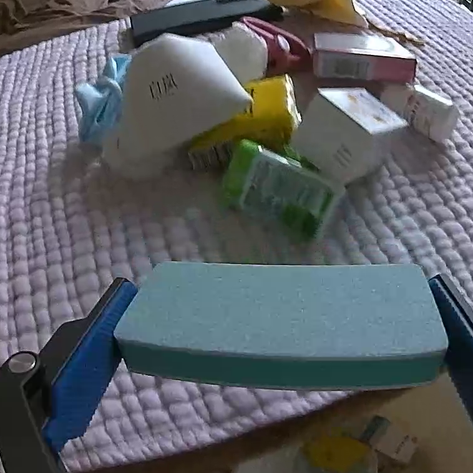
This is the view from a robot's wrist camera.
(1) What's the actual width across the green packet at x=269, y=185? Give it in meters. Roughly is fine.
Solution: 0.03 meters
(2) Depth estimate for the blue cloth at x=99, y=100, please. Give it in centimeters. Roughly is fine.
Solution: 23 centimeters
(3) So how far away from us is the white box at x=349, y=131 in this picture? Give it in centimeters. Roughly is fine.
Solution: 19 centimeters
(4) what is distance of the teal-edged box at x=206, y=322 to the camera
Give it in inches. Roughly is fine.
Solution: 4 inches
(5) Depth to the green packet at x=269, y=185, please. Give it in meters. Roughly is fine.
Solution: 0.20 meters
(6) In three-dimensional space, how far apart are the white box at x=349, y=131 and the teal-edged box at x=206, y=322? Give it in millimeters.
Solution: 123 millimeters
